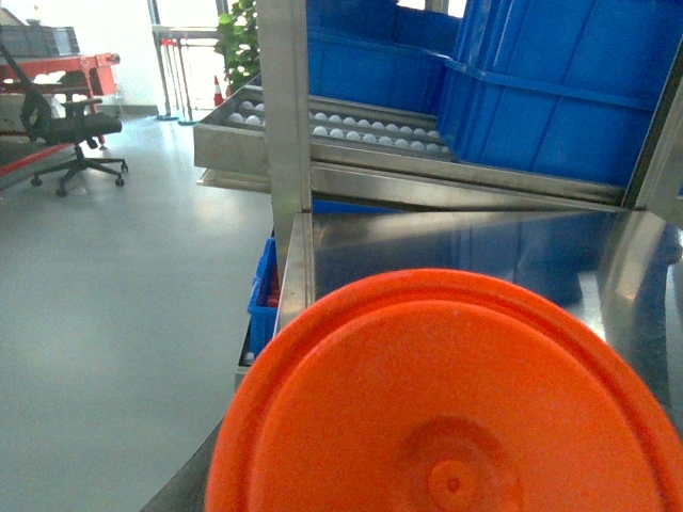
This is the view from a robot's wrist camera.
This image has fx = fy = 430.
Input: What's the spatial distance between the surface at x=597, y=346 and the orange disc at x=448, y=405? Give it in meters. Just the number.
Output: 0.030
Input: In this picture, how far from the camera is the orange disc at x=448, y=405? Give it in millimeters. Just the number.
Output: 83
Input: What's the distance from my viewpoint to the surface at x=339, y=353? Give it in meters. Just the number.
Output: 0.081
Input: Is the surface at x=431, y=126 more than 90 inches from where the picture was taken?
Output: No.
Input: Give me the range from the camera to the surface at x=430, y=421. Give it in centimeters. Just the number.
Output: 8.3
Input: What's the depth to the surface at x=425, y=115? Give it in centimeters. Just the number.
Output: 116.7
